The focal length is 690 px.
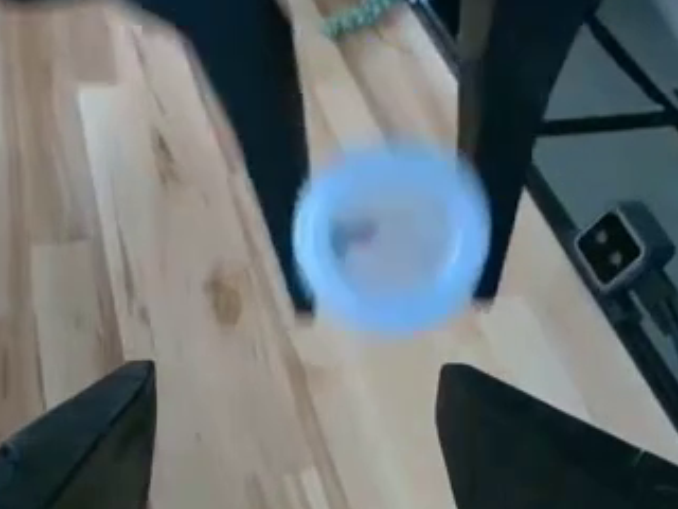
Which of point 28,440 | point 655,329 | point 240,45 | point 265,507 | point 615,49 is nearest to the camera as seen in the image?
point 28,440

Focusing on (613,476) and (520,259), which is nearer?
(613,476)

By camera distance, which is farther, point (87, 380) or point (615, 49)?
point (615, 49)

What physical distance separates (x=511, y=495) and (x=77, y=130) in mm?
435

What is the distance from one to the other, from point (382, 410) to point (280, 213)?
0.27 m

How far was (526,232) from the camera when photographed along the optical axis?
1.664 feet

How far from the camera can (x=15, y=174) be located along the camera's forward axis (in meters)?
0.42

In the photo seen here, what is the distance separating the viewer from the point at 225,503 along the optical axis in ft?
1.09

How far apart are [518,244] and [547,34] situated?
37.2 cm

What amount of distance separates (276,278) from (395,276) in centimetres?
31.4

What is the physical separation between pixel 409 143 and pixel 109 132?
0.22 meters

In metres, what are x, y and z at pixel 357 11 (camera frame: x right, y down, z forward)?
(0.013, -0.209, 0.606)

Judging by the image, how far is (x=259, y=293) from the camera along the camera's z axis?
41.3cm

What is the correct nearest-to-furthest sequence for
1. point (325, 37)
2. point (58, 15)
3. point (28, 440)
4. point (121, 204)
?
point (28, 440) → point (121, 204) → point (58, 15) → point (325, 37)

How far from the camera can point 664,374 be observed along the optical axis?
0.46 meters

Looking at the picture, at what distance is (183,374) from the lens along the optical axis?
1.204 ft

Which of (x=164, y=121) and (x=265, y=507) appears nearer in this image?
(x=265, y=507)

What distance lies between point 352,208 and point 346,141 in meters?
0.41

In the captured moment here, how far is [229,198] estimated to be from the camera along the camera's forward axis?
1.486 ft

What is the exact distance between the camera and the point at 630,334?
473mm

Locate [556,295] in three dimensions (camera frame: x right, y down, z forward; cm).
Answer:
(14.2, 2.8, 47.7)

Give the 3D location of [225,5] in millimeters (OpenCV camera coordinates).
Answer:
(-22, -48, 131)

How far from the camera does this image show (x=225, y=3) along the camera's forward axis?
0.13 meters
